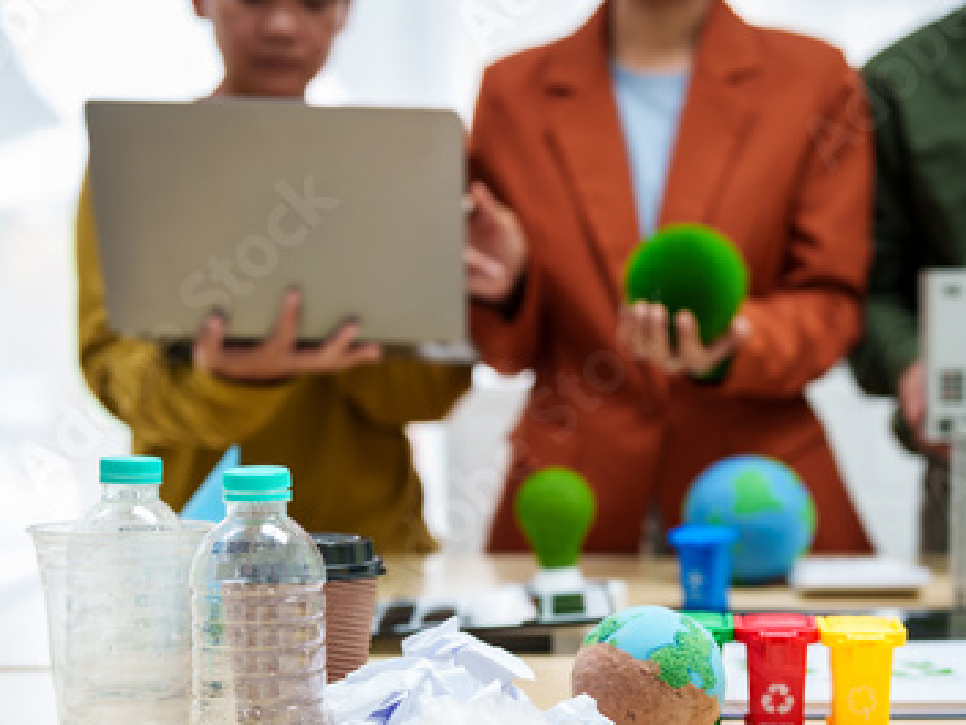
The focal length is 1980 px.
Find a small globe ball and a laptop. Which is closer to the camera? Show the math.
Small globe ball: pixel (652, 679), depth: about 103.4 cm
Laptop: pixel (283, 220), depth: about 154.6 cm
Comparison: 103.4 < 154.6
Closer: small globe ball
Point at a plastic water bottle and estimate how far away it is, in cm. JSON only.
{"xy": [258, 647], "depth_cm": 102.3}
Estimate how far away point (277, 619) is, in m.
1.026
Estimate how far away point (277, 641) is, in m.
1.026
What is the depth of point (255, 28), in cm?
176.1
